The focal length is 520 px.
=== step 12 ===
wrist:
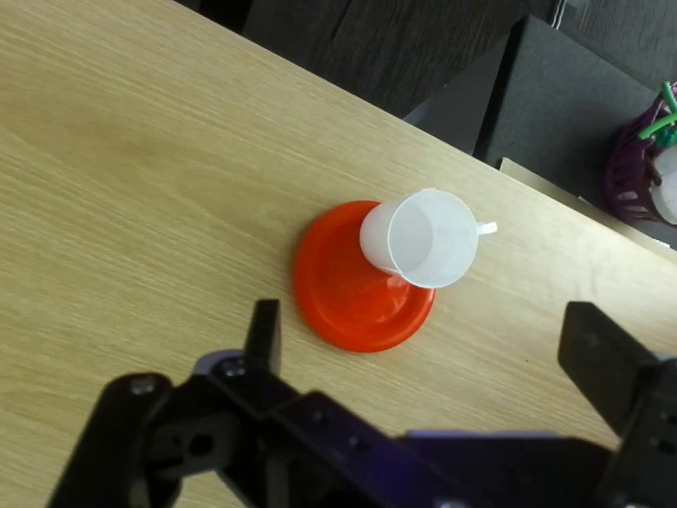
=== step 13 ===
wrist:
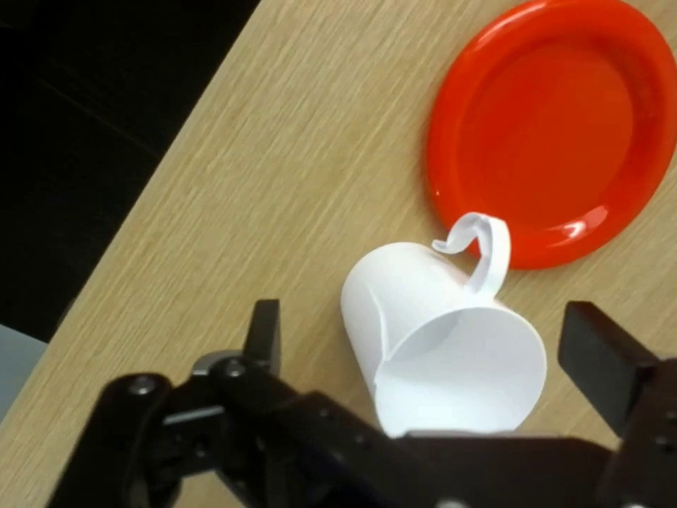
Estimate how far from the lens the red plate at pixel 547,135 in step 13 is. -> About 0.272 meters
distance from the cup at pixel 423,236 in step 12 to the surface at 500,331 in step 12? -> About 0.175 meters
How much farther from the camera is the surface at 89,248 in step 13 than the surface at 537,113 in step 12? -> 0.267 meters
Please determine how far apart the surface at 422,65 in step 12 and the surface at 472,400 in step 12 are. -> About 1.197 meters
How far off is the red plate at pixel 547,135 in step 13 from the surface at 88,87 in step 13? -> About 0.900 meters
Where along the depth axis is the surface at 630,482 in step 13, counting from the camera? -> About 0.075 meters
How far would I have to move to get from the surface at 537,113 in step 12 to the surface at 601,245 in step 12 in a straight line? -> About 0.276 meters
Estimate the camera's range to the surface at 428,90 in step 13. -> About 0.258 meters
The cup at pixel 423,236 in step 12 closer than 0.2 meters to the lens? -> Nope
